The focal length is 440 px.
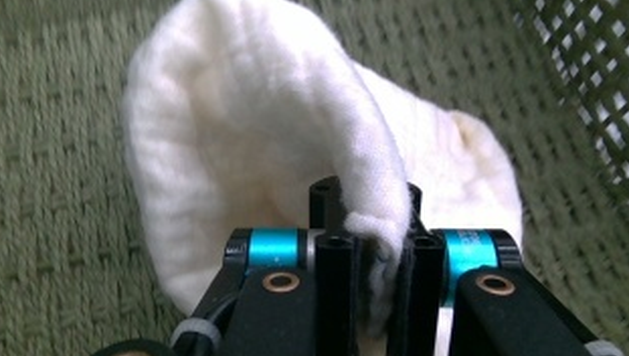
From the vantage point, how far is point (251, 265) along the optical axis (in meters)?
0.084

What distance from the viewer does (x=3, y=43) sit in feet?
0.620

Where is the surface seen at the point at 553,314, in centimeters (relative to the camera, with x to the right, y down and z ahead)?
(3.5, 2.0, 6.3)

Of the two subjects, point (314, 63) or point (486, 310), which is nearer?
point (486, 310)

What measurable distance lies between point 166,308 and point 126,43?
0.117 meters

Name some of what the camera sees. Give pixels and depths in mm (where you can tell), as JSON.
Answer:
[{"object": "woven basket floor", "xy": [11, 152], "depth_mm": 171}, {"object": "cloth", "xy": [243, 132]}]

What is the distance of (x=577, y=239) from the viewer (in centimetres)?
17.4

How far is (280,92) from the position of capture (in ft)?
0.326

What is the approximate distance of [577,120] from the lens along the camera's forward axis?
0.195 meters

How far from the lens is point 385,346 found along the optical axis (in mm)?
91

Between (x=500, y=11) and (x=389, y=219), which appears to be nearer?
(x=389, y=219)

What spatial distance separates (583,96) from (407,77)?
3.11 inches

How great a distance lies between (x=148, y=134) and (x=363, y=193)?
64 millimetres

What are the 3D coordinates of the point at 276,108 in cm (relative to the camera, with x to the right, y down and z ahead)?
(-0.9, -1.6, 10.4)

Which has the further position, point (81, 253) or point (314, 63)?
point (81, 253)

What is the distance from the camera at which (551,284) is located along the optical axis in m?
0.166

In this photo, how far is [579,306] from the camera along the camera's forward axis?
16.4 cm

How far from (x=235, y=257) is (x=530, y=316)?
0.169 feet
